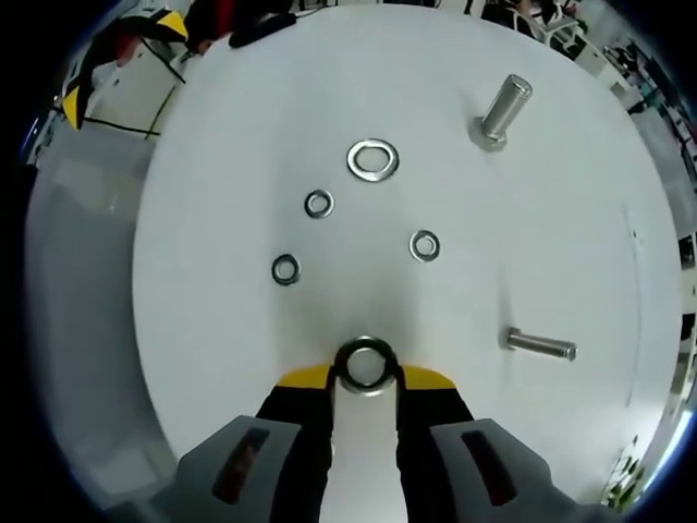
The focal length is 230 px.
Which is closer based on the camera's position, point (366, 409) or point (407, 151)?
point (366, 409)

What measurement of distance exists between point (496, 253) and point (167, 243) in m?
0.25

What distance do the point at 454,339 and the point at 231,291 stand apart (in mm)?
144

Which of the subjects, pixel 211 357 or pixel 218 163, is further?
pixel 218 163

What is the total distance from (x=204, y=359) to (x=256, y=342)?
5.0 cm

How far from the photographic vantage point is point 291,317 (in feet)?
0.43

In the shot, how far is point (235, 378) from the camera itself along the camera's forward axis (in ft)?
0.42

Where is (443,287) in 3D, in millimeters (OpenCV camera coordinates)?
(52, 12, 131)

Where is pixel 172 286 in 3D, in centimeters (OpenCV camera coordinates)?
(-14.4, 1.5, 13.8)

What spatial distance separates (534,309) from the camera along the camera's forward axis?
125 mm

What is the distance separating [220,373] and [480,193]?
0.22 metres

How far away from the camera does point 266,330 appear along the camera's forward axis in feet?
0.43

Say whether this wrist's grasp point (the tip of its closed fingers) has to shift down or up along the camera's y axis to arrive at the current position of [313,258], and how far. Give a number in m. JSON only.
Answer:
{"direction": "up", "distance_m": 0.066}

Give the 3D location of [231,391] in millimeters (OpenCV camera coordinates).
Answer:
(-87, 86, 126)

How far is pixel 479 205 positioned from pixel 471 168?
3.0cm

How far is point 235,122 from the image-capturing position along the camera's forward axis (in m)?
0.16

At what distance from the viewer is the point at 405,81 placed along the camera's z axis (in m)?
0.16

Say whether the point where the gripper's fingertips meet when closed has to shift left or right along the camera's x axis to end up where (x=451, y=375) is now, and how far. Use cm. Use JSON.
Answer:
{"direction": "right", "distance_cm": 5.4}

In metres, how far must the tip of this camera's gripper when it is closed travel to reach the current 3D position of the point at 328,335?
0.03

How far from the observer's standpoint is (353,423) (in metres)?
0.12

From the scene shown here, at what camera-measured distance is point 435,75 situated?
15.9 centimetres

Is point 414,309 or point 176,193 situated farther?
point 176,193

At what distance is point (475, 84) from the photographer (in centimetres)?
15.7

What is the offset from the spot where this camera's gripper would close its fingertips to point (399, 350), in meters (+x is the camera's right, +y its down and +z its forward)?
(0.020, -0.013, 0.001)

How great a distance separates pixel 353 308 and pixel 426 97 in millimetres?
182
